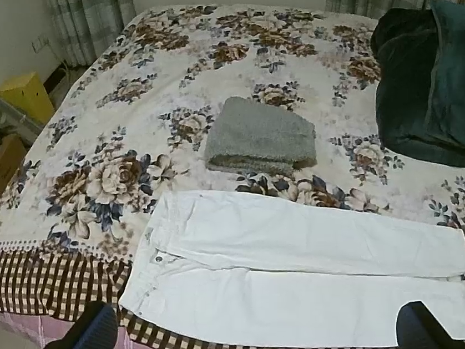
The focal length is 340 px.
The width across the folded grey towel @ (261, 137) works out to 30 cm.
The folded grey towel @ (261, 137) lies at roughly 94 cm from the camera.
From the look of it, the bed @ (41, 287) is 73 cm from the camera.
In the depth comparison of the white pants @ (297, 276) and the dark green blanket @ (463, 93), the closer one is the white pants.
